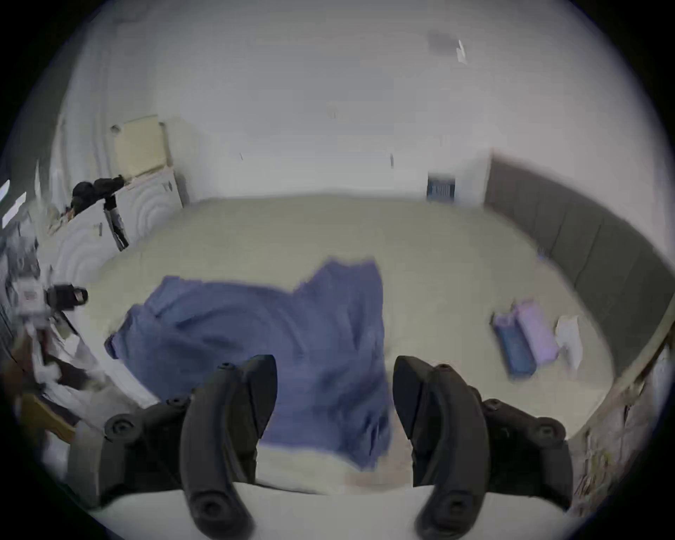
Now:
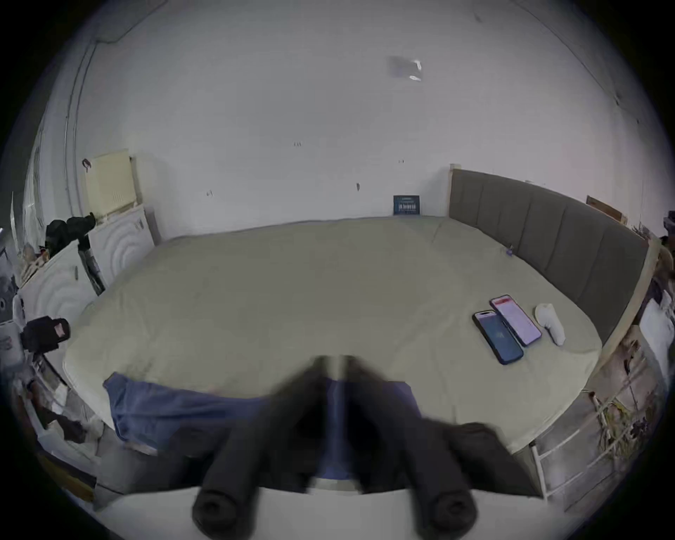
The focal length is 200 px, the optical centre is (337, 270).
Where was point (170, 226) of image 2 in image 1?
[199, 189]
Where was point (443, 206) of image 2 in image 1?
[480, 192]
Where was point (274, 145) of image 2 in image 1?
[307, 113]
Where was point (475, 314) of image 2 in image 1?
[493, 315]
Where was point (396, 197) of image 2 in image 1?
[430, 176]
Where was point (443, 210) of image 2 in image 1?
[479, 195]
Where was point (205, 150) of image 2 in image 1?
[237, 116]
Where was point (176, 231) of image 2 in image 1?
[205, 193]
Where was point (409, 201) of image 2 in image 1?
[445, 182]
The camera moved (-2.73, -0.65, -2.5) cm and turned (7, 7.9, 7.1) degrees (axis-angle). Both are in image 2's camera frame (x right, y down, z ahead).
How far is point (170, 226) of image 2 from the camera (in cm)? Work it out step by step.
Match in image 1: (199, 189)
Lens distortion: too large to triangulate
Depth ≈ 118.0 cm
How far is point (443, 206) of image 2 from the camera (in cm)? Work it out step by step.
Match in image 1: (480, 192)
Lens distortion: too large to triangulate
Depth ≈ 118.0 cm
